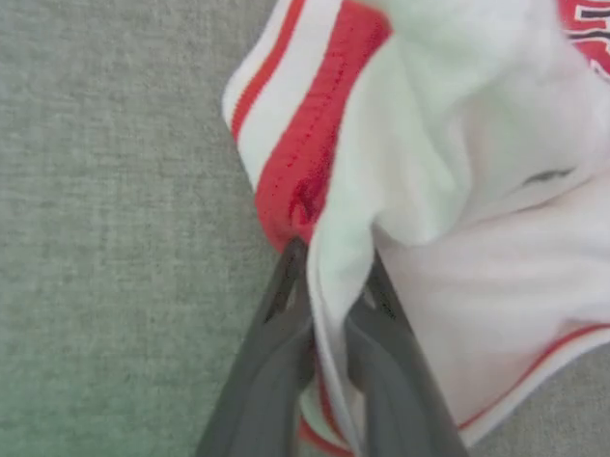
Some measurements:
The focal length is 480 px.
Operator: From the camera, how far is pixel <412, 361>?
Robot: From the look of it, pixel <412, 361> is 70 mm from the camera.
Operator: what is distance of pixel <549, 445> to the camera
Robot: The z-distance from the camera to pixel <549, 445> is 128 mm.
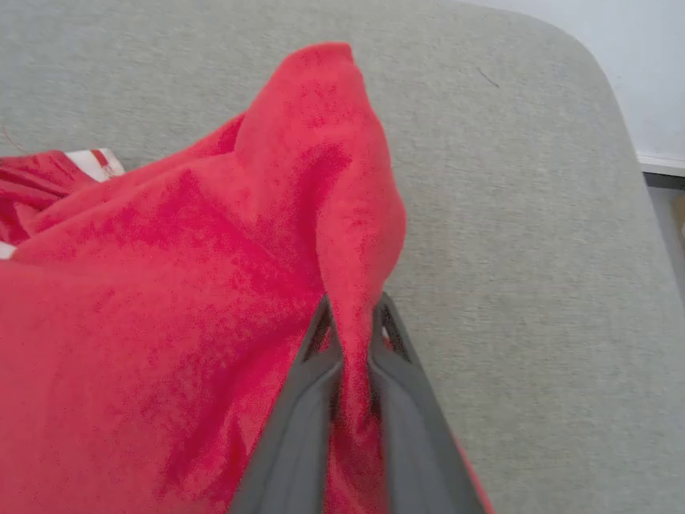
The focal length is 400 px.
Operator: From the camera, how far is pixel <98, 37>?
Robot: From the look of it, pixel <98, 37> is 235 mm from the camera.
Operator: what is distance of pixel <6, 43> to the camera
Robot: The z-distance from the camera to pixel <6, 43> is 224 mm.
